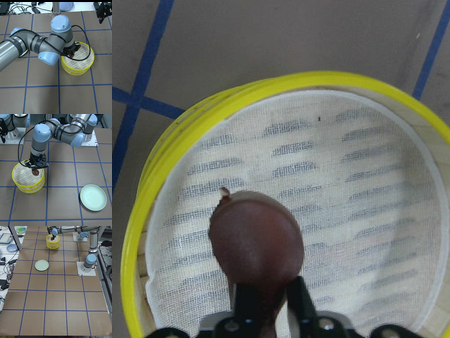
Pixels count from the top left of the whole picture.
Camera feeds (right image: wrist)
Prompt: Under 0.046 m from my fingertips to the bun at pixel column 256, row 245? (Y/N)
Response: Y

